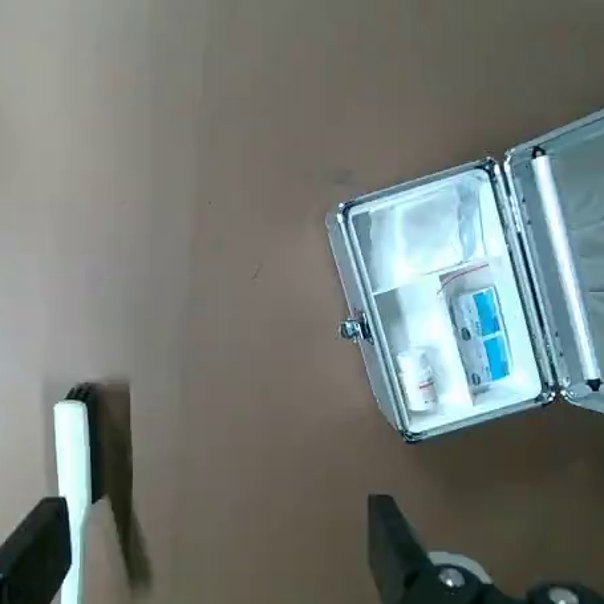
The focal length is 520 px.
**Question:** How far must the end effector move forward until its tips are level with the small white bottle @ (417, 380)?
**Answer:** 352 mm

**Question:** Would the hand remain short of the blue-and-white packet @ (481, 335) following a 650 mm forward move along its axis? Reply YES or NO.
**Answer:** NO

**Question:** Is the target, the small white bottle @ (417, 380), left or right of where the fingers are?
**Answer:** right

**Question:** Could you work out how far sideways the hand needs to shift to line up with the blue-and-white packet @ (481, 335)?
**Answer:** right: 240 mm

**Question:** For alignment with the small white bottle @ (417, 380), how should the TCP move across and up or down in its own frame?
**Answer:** right: 172 mm, then down: 45 mm

